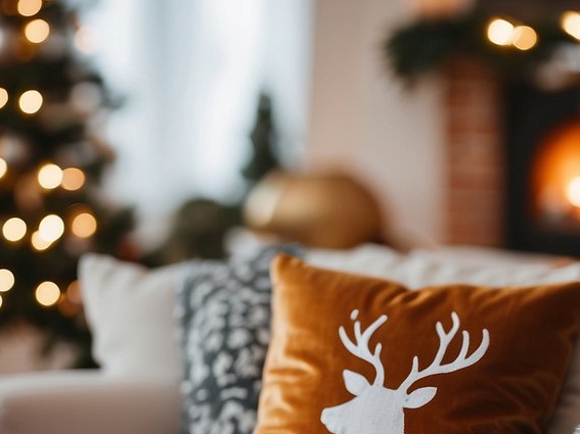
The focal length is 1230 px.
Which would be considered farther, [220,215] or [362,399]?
[220,215]

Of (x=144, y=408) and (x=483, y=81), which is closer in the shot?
(x=144, y=408)

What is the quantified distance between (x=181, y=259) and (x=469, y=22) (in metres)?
1.48

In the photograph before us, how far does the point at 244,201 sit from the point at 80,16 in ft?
6.33

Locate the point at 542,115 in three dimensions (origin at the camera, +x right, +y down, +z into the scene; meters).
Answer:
(1.02, -0.41, 5.02)

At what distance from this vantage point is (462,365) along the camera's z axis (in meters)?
1.61

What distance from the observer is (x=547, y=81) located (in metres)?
5.00

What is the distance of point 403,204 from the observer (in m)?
5.42

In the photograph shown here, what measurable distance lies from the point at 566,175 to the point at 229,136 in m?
1.49

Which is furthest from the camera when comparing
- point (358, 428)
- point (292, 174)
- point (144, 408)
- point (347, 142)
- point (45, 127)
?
point (347, 142)

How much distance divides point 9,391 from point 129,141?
3551mm

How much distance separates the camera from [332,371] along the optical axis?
1674 mm

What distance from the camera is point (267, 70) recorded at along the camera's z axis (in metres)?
5.61

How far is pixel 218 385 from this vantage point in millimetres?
1896

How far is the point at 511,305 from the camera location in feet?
5.44

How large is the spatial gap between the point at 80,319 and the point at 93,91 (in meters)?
0.64

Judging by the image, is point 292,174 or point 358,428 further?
point 292,174

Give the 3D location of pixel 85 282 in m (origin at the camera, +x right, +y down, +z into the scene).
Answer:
(-0.37, 0.12, 2.23)

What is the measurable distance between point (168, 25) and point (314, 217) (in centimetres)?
133

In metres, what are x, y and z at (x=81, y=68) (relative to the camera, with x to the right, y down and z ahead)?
(-0.55, -0.39, 3.24)

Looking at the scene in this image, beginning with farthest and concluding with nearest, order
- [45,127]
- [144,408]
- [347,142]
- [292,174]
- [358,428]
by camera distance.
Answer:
[347,142]
[292,174]
[45,127]
[144,408]
[358,428]

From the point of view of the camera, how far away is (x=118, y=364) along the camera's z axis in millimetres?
2141

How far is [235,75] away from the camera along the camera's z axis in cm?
559
